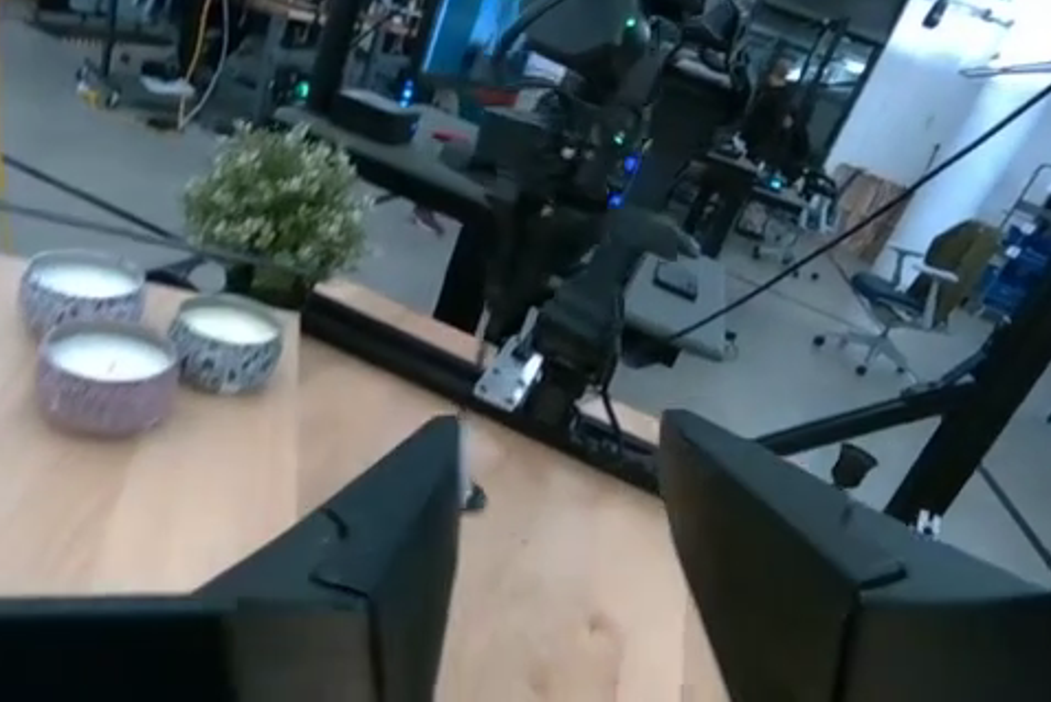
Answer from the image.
Operator: In this image, is the potted plant at pixel [275, 207] narrower than 3 inches? Answer yes or no.
Robot: No.
Operator: Is it the potted plant at pixel [275, 207] or the candle stick holder at pixel [104, 384] that's closer to the camera?
Robot: The candle stick holder.
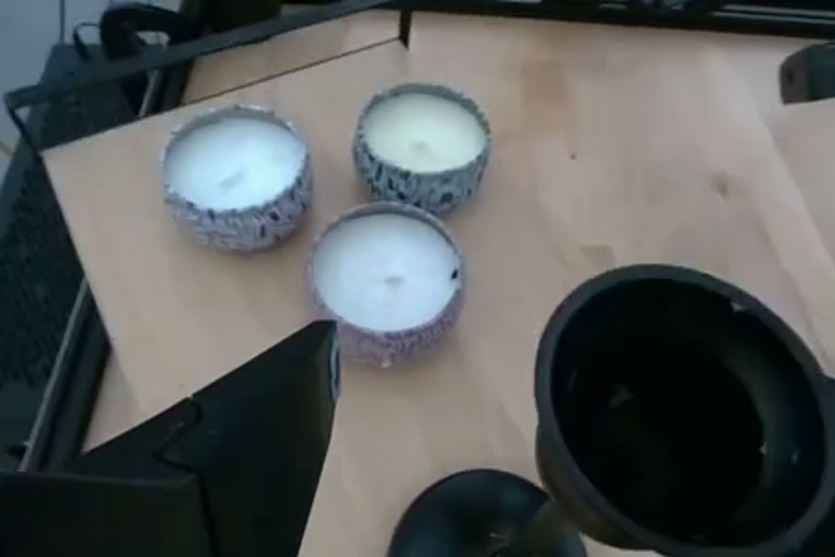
Operator: In this image, is the candle stick holder at pixel [238, 181] narrower than 1 inch? Answer yes or no.
Robot: No.
